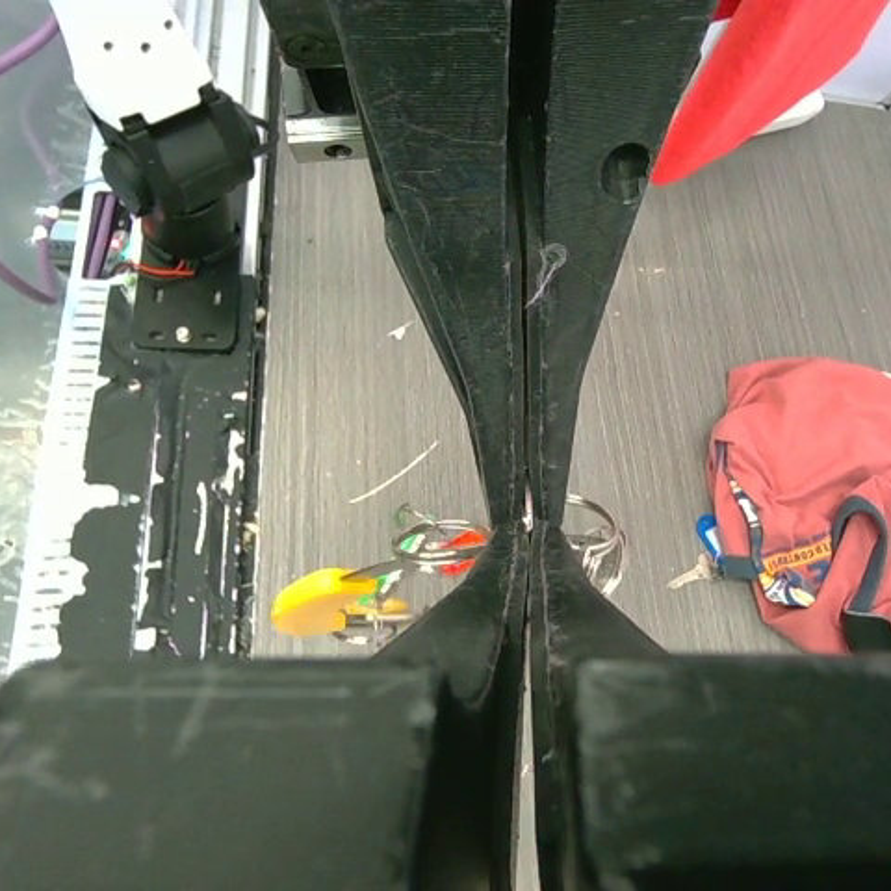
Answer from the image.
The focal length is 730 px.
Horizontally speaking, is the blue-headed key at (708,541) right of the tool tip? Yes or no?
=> yes
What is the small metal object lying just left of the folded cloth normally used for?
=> Opening a lock
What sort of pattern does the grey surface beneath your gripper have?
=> Fine streaks like wood grain
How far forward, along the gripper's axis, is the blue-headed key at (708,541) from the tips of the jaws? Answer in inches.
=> 9.1
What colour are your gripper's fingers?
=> Your gripper's fingers are black.
